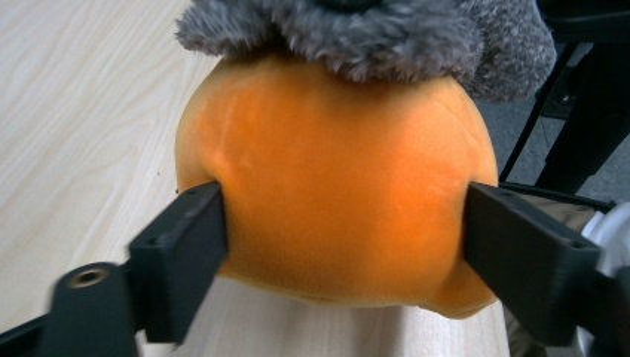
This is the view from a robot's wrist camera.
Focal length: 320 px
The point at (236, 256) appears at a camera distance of 9 cm.
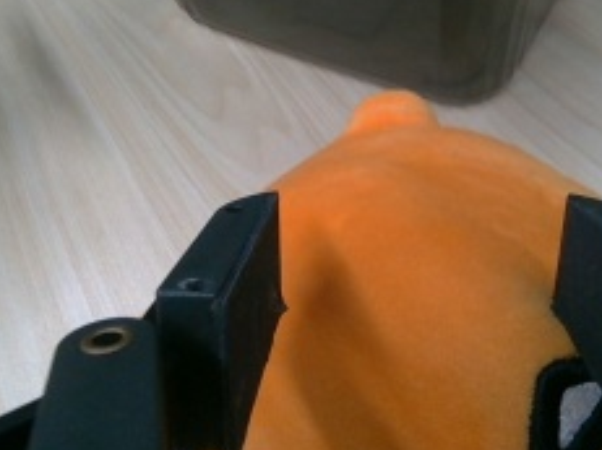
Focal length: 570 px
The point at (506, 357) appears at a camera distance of 10 cm.
